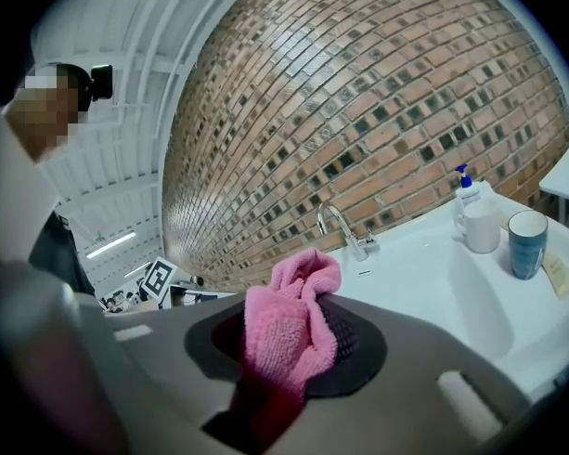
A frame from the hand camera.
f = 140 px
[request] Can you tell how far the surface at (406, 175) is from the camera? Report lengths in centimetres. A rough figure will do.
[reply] 35 centimetres
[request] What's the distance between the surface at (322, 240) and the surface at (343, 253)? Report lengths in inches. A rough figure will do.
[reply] 4 inches
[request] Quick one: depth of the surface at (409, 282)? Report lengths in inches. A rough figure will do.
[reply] 11 inches
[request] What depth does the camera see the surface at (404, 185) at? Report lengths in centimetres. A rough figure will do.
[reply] 36 centimetres
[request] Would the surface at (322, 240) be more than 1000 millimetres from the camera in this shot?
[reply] No
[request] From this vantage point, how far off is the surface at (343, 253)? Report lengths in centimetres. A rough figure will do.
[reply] 55 centimetres
